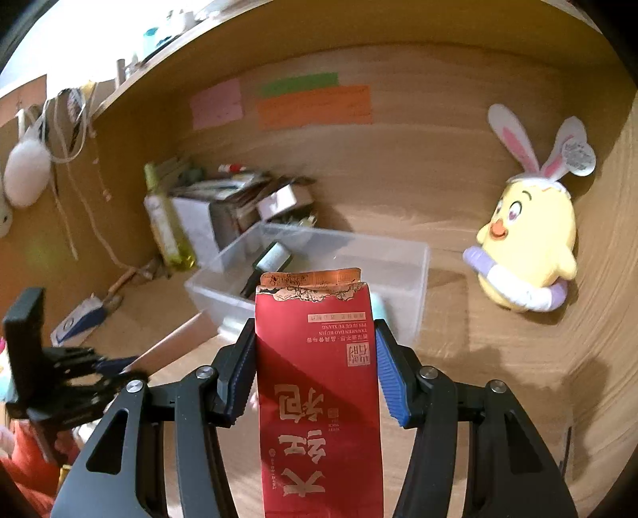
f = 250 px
**i need the depth for the red foil packet at 319,382
(in inches) Just the number.**
3.8

**How far from the camera would you say point 310,128 is (inches)? Just the number.**
14.6

**Please tell me whether point 288,218 or point 371,285 is farther from the camera.**
point 288,218

**What distance separates point 414,297 from the camera (inches)? Just the number.**
12.3

**I want to know how far point 145,222 is from the camera. (in inches) Just the number.**
18.2

